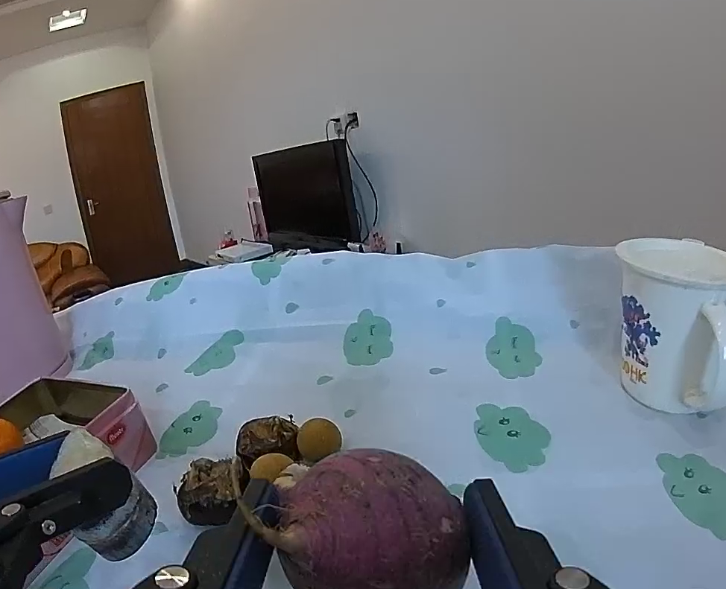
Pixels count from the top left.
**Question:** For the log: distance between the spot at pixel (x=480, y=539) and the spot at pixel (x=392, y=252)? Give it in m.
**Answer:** 1.71 meters

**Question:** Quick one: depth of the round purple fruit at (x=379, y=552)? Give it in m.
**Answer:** 0.08 meters

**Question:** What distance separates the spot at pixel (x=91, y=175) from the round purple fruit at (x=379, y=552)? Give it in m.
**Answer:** 4.60 meters

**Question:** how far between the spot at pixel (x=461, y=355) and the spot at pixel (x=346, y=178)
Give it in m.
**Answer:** 1.56 meters

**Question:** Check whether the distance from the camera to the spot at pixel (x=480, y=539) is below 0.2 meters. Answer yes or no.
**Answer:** Yes

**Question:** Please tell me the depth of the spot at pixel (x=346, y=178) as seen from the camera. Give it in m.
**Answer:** 1.82 meters

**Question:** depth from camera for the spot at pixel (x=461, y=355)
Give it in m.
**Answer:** 0.35 meters

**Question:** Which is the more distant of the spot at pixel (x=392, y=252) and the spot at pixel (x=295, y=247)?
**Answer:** The spot at pixel (x=295, y=247)

